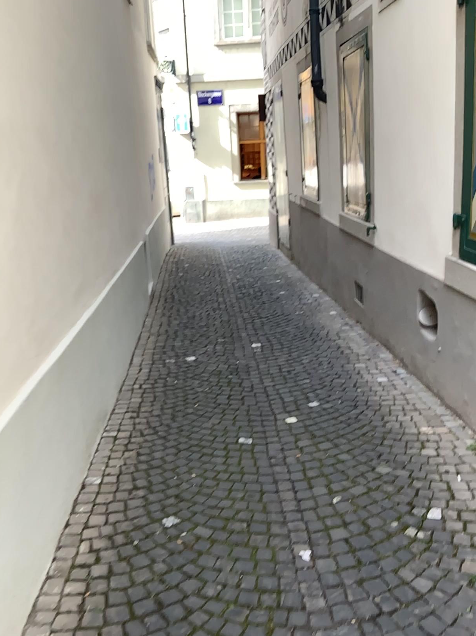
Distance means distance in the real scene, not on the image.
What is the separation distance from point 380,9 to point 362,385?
8.83 ft

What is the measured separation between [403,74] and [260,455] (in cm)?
264

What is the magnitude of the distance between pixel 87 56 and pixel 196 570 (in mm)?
3268

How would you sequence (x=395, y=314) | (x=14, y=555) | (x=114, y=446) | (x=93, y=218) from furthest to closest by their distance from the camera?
(x=395, y=314) → (x=93, y=218) → (x=114, y=446) → (x=14, y=555)

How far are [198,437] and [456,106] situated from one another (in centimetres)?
231

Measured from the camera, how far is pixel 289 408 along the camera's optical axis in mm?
4009

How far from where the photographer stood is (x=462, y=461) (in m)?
3.08

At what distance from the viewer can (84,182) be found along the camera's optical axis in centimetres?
372

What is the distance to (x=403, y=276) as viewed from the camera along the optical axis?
451 centimetres

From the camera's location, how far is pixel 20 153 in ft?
8.01

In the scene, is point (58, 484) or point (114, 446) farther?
point (114, 446)

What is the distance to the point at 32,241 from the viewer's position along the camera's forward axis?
2534 millimetres

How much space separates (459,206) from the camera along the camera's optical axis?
3227mm

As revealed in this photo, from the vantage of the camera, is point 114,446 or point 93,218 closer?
point 114,446

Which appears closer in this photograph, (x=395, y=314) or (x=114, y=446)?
(x=114, y=446)

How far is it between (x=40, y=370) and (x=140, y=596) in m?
0.94

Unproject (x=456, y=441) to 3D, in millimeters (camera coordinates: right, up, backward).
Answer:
(1167, -654, -3303)

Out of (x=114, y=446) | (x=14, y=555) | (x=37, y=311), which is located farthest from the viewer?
(x=114, y=446)

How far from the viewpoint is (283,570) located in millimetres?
2411

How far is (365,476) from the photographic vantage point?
3066 millimetres

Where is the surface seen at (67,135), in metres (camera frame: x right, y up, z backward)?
(-0.89, 0.95, -3.30)

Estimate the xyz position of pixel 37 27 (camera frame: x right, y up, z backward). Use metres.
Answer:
(-0.89, 1.30, -2.82)

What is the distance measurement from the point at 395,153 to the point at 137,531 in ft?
10.3
